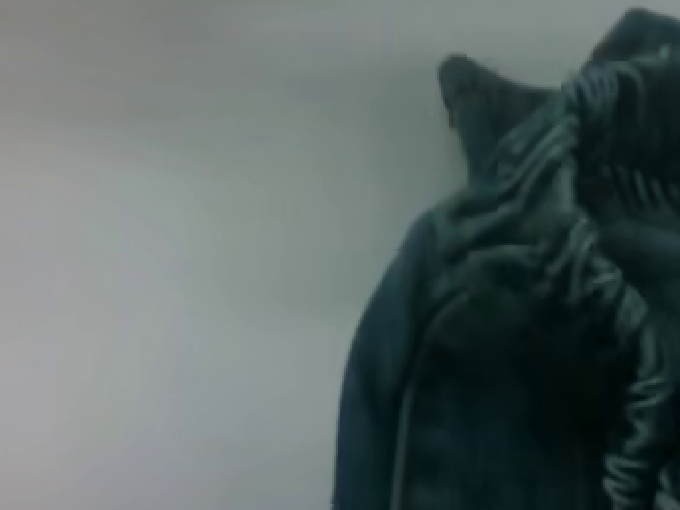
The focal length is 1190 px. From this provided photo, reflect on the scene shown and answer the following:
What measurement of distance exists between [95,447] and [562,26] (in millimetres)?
177

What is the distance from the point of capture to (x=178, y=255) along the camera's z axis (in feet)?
1.01

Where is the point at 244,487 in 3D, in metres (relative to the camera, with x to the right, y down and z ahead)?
(-0.022, 0.053, 0.274)

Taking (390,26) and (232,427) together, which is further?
(390,26)

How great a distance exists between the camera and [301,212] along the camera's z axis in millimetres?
313

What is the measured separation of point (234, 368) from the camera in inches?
11.40

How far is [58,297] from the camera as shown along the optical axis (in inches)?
11.76

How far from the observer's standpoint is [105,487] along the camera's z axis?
10.76 inches

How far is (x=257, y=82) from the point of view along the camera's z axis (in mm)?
336

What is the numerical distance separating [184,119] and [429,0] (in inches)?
3.19

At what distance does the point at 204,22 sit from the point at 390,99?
5.8 cm

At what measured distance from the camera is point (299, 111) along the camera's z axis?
330mm

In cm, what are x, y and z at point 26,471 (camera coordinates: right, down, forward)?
(-6.9, 4.8, 27.5)

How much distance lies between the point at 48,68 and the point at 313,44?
0.236 ft

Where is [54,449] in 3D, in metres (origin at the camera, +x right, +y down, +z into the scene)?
(-0.064, 0.044, 0.278)

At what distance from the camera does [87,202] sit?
1.032 feet

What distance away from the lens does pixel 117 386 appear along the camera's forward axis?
0.940 ft

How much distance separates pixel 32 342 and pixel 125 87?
0.08 m

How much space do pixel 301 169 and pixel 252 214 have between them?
19 millimetres
